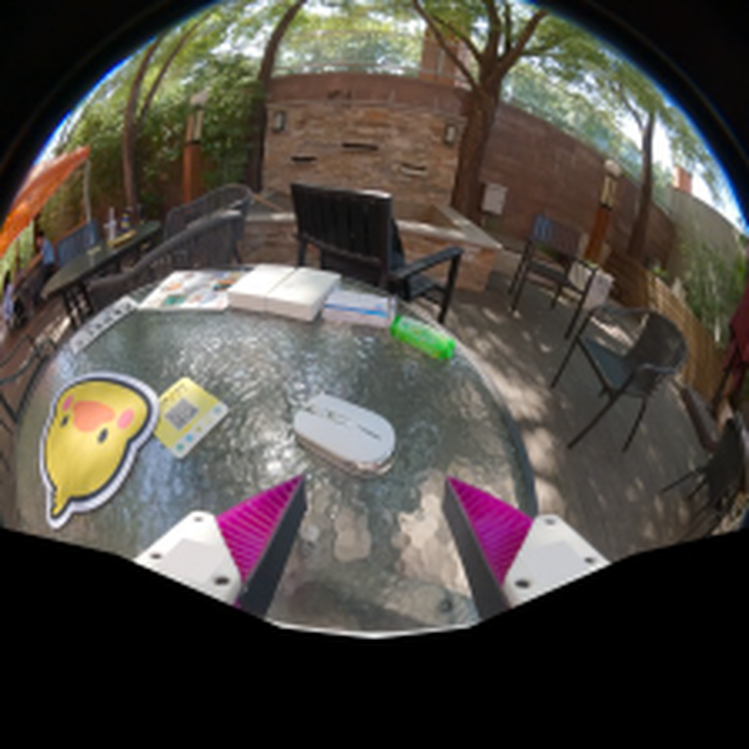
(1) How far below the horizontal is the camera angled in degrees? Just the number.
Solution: 42
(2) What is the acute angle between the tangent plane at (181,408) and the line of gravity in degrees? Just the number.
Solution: 89
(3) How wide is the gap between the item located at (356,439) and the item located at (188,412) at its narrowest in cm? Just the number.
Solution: 8.2
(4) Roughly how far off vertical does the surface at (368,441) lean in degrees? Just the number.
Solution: 83
